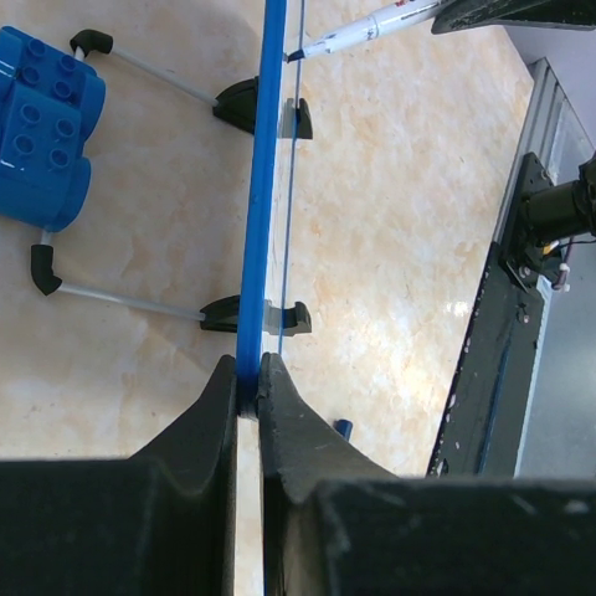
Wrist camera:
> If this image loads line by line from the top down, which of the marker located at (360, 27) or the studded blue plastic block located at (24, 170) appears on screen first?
the marker
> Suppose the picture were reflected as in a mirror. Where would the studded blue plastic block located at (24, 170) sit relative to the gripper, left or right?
right
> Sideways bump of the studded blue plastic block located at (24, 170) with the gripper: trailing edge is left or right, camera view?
right
